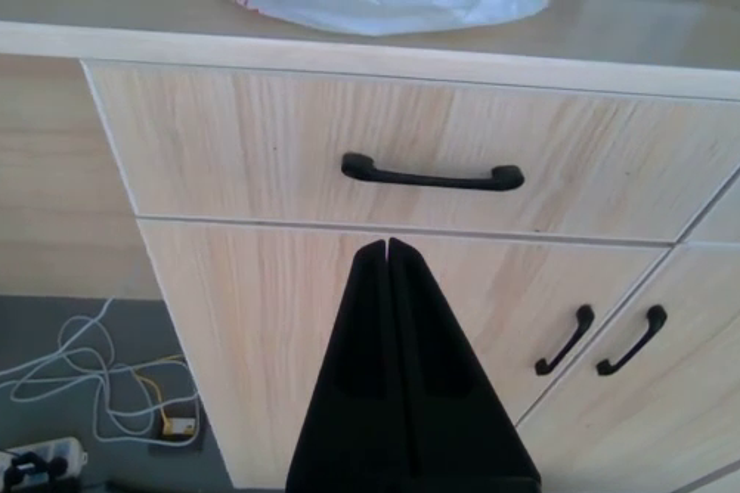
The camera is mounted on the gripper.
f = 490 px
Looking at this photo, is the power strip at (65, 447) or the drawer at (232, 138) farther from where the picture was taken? The power strip
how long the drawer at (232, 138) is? 0.389 metres
